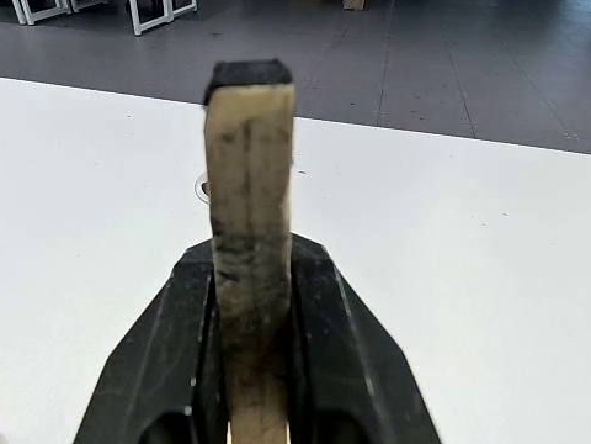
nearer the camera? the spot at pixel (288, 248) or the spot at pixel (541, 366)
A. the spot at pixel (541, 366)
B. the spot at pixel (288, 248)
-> B
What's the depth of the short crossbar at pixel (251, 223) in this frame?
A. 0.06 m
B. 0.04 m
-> A
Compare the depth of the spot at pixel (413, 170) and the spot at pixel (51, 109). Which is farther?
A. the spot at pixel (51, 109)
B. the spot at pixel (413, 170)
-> A
